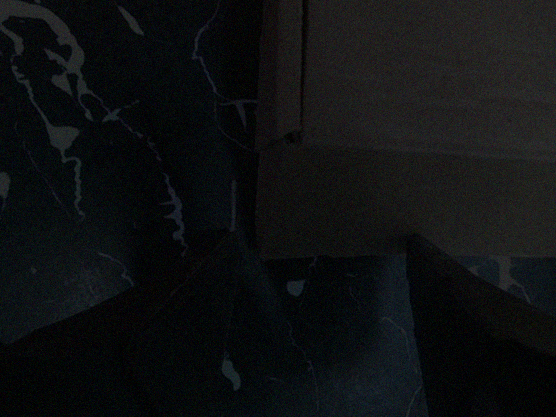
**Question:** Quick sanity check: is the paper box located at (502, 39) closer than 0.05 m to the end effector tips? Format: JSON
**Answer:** {"result": false}

